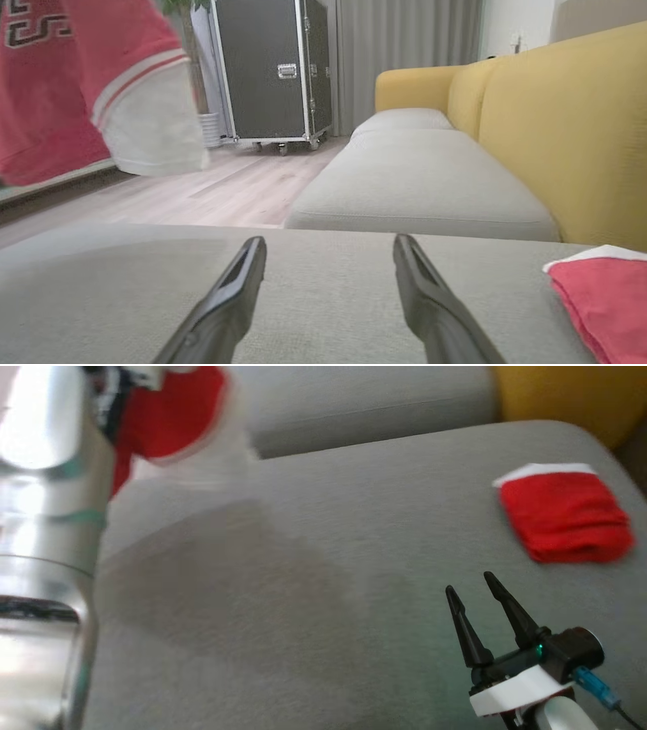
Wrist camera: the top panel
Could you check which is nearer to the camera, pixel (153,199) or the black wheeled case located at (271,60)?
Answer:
Pixel (153,199)
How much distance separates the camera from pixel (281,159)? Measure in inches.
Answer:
111.1in
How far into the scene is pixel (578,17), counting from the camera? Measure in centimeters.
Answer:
133.1cm
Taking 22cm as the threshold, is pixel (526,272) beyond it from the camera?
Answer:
Yes
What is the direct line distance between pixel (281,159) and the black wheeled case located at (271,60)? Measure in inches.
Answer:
31.7in
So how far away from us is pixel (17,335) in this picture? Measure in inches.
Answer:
11.1in
